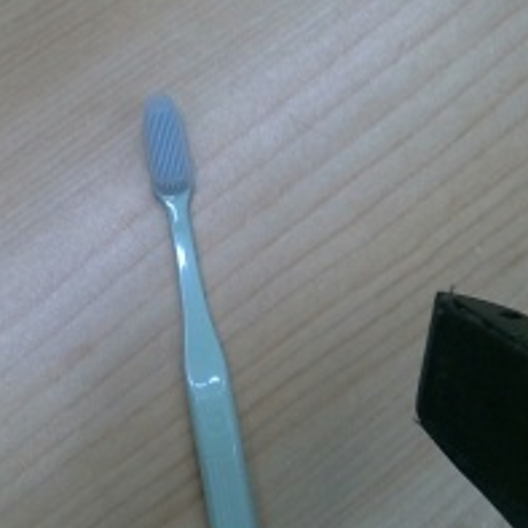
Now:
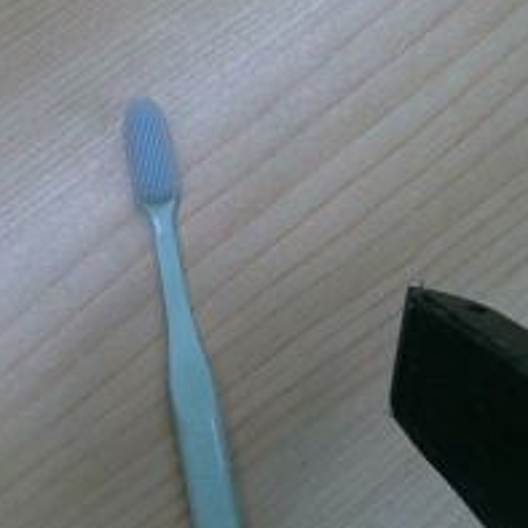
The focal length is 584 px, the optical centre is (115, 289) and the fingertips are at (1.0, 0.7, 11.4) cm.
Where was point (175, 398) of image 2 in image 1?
[189, 380]
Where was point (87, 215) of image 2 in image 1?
[107, 205]
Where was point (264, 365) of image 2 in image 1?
[276, 349]
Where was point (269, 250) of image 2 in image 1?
[280, 238]
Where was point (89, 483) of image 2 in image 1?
[106, 464]
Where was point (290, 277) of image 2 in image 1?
[302, 263]
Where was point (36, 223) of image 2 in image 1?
[60, 213]
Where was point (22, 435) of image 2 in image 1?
[41, 415]
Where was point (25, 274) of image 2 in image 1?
[49, 260]
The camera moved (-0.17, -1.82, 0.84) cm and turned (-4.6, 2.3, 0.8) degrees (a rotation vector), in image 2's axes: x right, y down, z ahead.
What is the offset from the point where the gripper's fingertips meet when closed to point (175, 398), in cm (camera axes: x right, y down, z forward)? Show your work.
In image 1: (189, 380)
Lens distortion: small
Without the rotation = (189, 380) rotated by (4.6, -2.3, -0.8) degrees = (166, 331)
Parallax in y = 331 - 398 = -67 px
Pixels from centre = 331 - 289 = 42 px
Depth = (focal length · move down - pixels from centre · move ahead) / parallax = (584 · (-1.82) - 42 · 0.84) / (-67) = (-1062.88 - 35.28) / (-67) = -1098.16 / (-67) = 16.4 cm
Right of the camera = (x - centre x) · depth / focal length = (175 - 115) · 16.4 / 584 = 1.7 cm
Down from the camera = (y - centre y) · depth / focal length = (398 - 289) · 16.4 / 584 = 3.1 cm
From the fingertips = (right, down, depth) - fingertips = (1.7, 3.1, 16.4) - (1.0, 0.7, 11.4) = (0.7, 2.4, 5.0) cm
Would the fingertips close on that exact spot? no
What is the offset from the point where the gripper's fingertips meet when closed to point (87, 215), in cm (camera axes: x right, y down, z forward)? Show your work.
In image 1: (107, 205)
Lens distortion: small
Without the rotation = (107, 205) rotated by (4.6, -2.3, -0.8) degrees = (82, 157)
Parallax in y = 157 - 215 = -58 px
Pixels from centre = 157 - 289 = -132 px
Depth = (focal length · move down - pixels from centre · move ahead) / parallax = (584 · (-1.82) - (-132) · 0.84) / (-58) = (-1062.88 - (-110.88)) / (-58) = -952 / (-58) = 16.4 cm
Right of the camera = (x - centre x) · depth / focal length = (87 - 115) · 16.4 / 584 = -0.8 cm
Down from the camera = (y - centre y) · depth / focal length = (215 - 289) · 16.4 / 584 = -2.1 cm
From the fingertips = (right, down, depth) - fingertips = (-0.8, -2.1, 16.4) - (1.0, 0.7, 11.4) = (-1.8, -2.8, 5.0) cm
Would the fingertips close on that exact spot? no
